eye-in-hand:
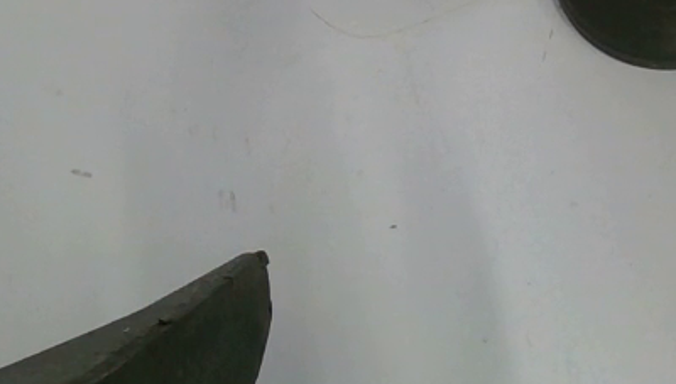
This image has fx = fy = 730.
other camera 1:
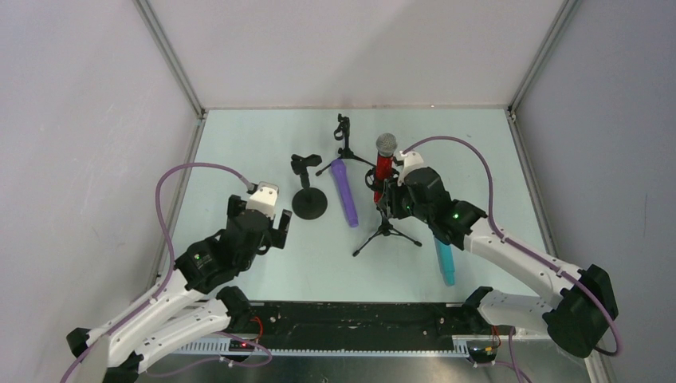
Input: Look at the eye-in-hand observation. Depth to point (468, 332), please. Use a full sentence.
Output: Point (468, 332) lies at roughly 0.326 meters from the camera.
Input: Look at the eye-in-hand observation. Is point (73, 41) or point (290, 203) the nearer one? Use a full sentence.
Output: Between point (73, 41) and point (290, 203), the one closer to the camera is point (290, 203).
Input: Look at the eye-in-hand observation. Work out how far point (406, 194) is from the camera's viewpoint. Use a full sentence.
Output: Seen from the camera, point (406, 194) lies at a depth of 0.349 meters.
